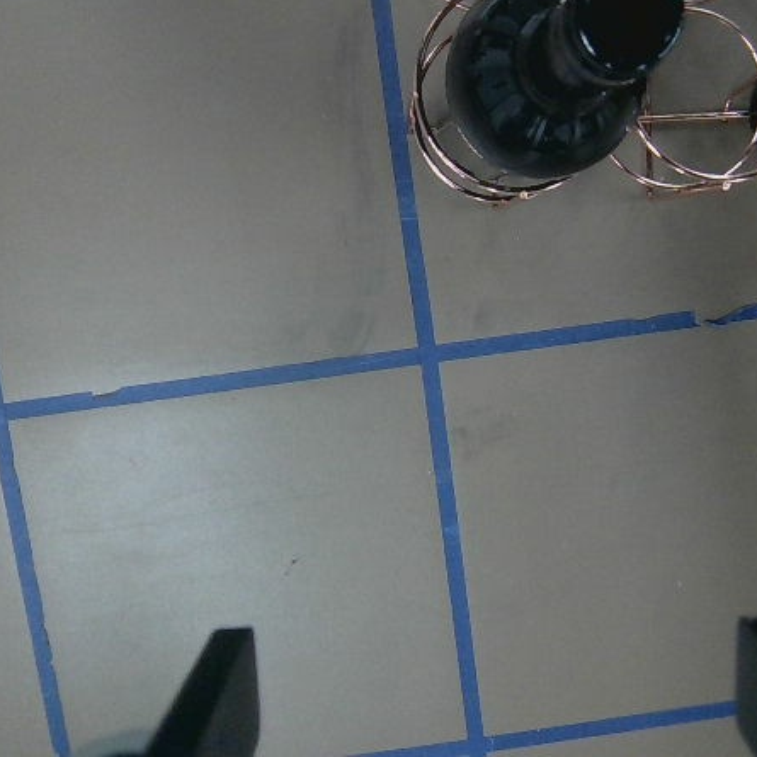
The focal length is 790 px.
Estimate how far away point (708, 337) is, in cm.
45.0
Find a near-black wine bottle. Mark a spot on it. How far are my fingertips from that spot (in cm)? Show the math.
Where the fingertips would meet: pixel (492, 639), depth ~ 16.0 cm
Near-black wine bottle: pixel (555, 51), depth ~ 20.7 cm
Ahead = object depth - fingertip depth = 20.7 - 16.0 = 4.7 cm
Right of the fingertips ~ 2.0 cm
Down from the fingertips ~ -13.7 cm
Total distance = sqrt(ahead**2 + right**2 + down**2) = sqrt(4.7**2 + 2.0**2 + (-13.7)**2) = 14.6 cm
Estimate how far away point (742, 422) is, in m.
0.456
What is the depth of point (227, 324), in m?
0.440
